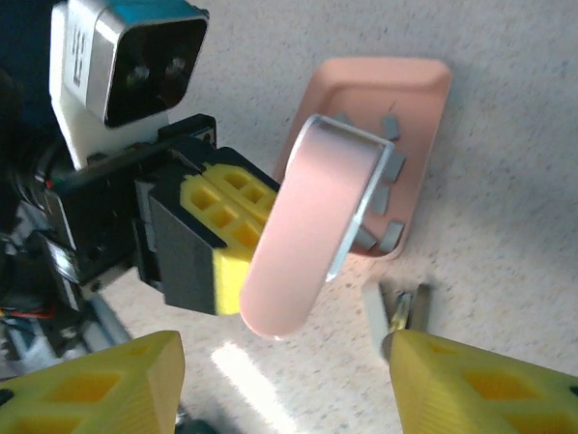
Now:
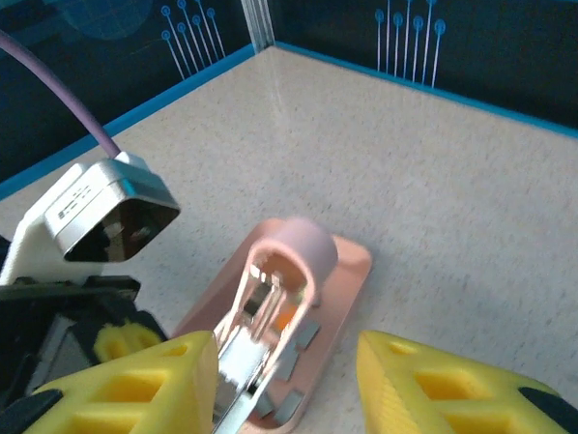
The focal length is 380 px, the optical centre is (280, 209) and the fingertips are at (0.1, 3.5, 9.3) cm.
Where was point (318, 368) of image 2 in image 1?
[414, 198]
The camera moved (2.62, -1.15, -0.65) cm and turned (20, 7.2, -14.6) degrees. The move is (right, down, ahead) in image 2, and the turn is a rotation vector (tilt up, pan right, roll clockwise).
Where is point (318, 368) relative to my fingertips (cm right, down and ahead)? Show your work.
Same point in image 1: (414, 198)
Lens distortion: small
With the camera's turn undone = (414, 198) rotated by (-20, -7.2, 14.6) degrees = (350, 362)
Disparity in x = 350 - 318 = 32 px
Pixels from centre = 350 - 280 = 70 px
Depth = (focal length * move right - pixels from centre * move ahead) / disparity = (380 * 2.62 - 70 * (-0.65)) / 32 = (995.6 - (-45.5)) / 32 = 1041.1 / 32 = 32.5 cm
Right of the camera = (x - centre x) * depth / focal length = (318 - 280) * 32.5 / 380 = 3.2 cm
Down from the camera = (y - centre y) * depth / focal length = (368 - 209) * 32.5 / 380 = 13.6 cm
From the fingertips = (right, down, depth) - fingertips = (3.2, 13.6, 32.5) - (0.1, 3.5, 9.3) = (3.1, 10.1, 23.2) cm
Would the fingertips close on that exact spot? no
